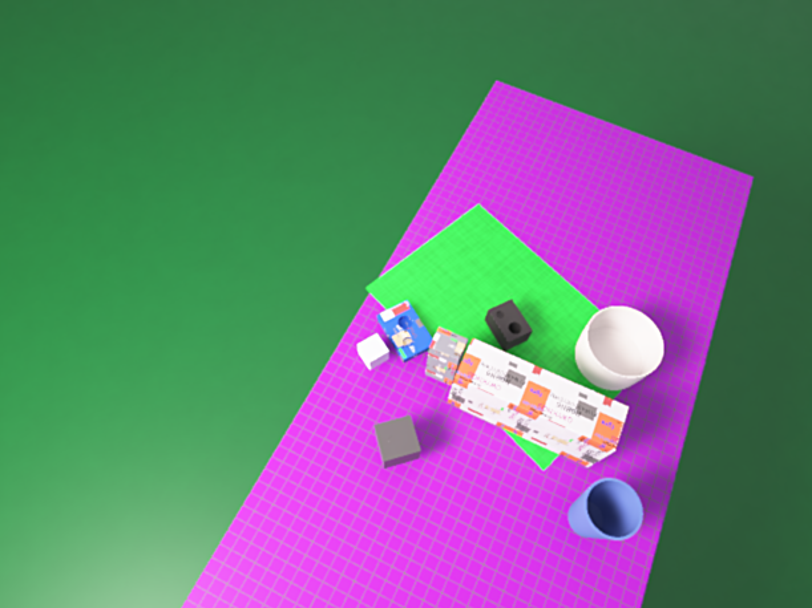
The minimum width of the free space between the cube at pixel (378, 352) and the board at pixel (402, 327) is 0.6 in.
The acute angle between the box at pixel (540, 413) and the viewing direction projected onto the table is 67°.
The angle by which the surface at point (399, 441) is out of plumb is 90°.
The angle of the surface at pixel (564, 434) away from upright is 1°.
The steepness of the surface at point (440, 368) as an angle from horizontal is 90°.
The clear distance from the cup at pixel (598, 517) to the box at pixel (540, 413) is 1.3 in.
